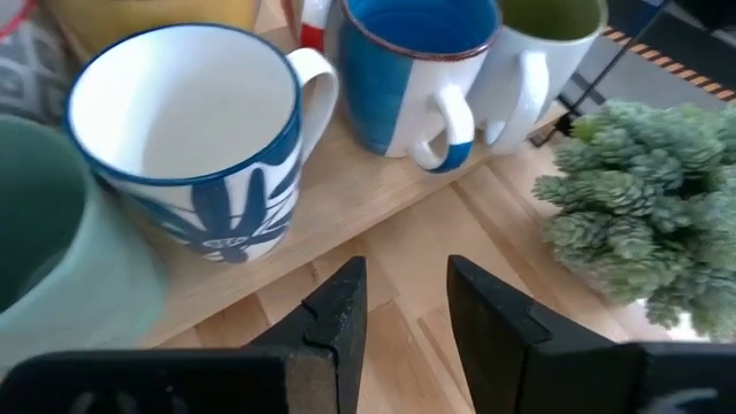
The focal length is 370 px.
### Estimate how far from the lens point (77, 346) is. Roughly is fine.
6 in

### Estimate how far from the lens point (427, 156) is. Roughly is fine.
9 in

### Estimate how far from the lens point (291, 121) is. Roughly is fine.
6 in

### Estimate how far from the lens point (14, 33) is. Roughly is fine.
6 in

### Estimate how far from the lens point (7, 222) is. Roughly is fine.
7 in

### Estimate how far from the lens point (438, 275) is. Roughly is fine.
11 in

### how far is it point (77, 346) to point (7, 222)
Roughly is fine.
3 in

